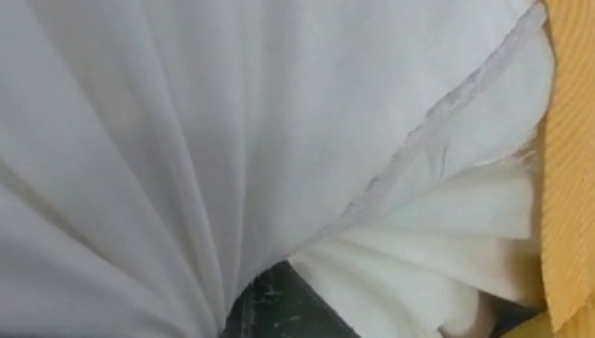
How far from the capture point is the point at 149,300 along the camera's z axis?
8.3 cm

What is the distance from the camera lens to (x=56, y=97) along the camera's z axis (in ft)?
0.259

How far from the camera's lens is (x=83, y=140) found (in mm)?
80

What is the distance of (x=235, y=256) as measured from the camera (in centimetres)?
9.7

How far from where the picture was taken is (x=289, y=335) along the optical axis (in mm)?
85

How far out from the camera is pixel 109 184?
81mm
